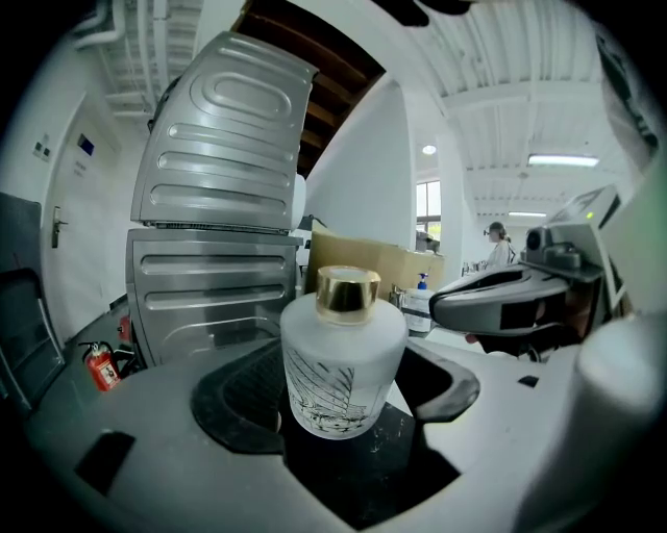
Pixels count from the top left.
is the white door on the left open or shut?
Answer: shut
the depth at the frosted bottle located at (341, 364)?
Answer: 0.063 m, roughly.
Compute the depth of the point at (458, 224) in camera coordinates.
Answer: Roughly 1.352 m from the viewpoint.
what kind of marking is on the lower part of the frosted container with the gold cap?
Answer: dark, thin-lined leafy drawing
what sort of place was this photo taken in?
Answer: it's an indoor room with white walls and a high white ceiling, like a workshop or lab.
